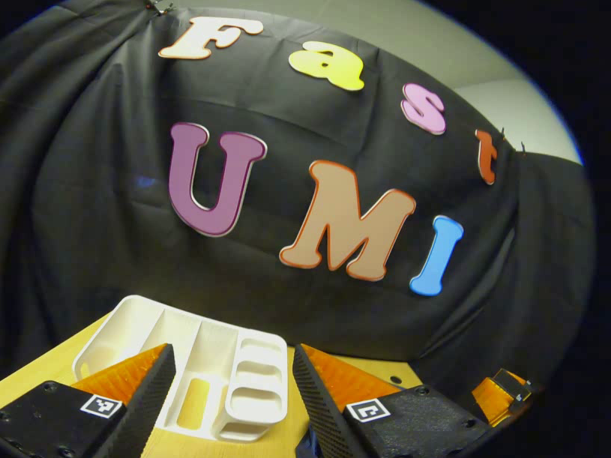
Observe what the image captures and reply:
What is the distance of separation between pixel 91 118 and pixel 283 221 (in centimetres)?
62.5

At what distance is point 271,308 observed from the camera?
618 millimetres

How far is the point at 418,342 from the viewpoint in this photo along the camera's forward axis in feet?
2.396

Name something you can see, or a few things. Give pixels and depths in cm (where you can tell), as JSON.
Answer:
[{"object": "navy schoolbag", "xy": [309, 449]}, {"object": "white plastic bookshelf", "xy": [190, 376], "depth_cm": 39.2}]

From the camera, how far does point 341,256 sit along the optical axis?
0.604 meters

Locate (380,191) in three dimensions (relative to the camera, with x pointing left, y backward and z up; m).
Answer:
(-0.196, -0.593, 0.109)

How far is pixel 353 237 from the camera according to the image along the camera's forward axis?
59.7 centimetres

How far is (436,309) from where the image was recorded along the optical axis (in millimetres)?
720

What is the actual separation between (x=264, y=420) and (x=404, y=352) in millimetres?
671

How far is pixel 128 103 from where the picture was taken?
1.452 ft

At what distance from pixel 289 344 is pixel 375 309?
0.290 metres

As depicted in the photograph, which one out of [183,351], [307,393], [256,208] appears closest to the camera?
[307,393]

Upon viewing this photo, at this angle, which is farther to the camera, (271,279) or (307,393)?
(271,279)

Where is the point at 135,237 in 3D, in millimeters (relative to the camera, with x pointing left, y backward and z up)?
(446, -519, -16)

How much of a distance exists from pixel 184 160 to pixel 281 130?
0.251 m

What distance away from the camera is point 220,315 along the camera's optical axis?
1.978 feet

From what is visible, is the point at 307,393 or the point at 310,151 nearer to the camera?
the point at 307,393

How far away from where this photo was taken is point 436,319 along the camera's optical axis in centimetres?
72.7
